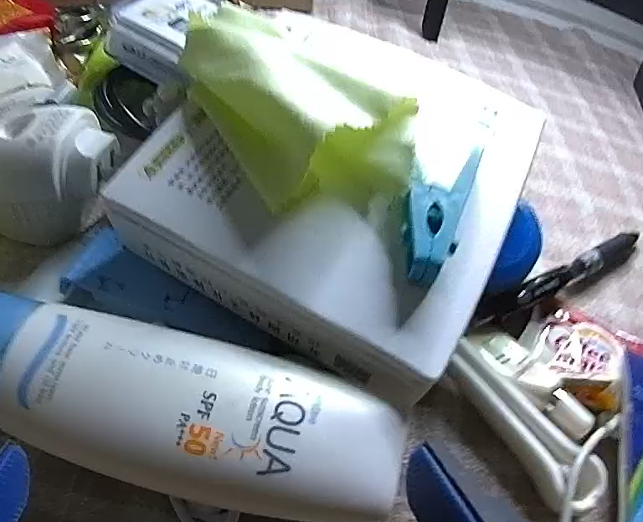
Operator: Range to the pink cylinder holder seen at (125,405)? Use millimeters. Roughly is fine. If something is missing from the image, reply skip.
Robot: skip
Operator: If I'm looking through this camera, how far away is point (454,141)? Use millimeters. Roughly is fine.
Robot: 173 mm
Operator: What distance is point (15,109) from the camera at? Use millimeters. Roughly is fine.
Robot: 237 mm
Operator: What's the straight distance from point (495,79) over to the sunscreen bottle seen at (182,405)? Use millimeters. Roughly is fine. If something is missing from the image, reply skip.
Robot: 326 mm
